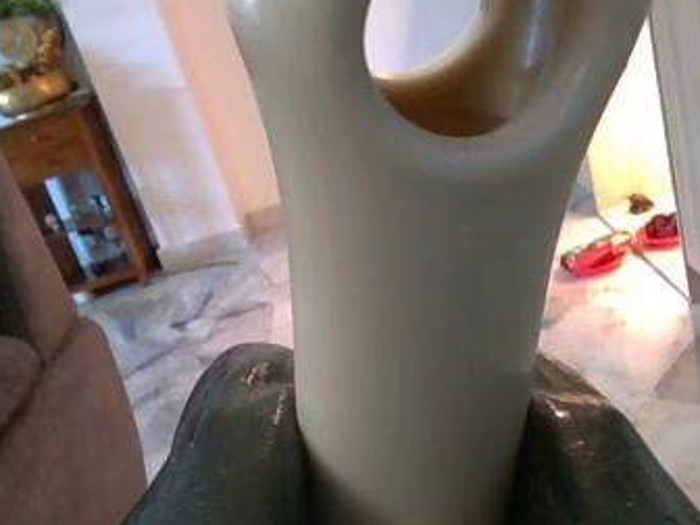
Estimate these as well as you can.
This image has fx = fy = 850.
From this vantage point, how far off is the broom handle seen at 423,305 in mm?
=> 62 millimetres
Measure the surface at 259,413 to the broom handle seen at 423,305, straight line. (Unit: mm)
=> 19 millimetres
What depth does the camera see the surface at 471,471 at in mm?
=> 70 millimetres
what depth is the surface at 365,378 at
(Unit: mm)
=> 65 millimetres
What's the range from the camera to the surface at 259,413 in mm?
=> 72 millimetres
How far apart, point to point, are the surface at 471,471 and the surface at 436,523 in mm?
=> 6 millimetres
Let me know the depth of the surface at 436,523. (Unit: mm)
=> 72 millimetres
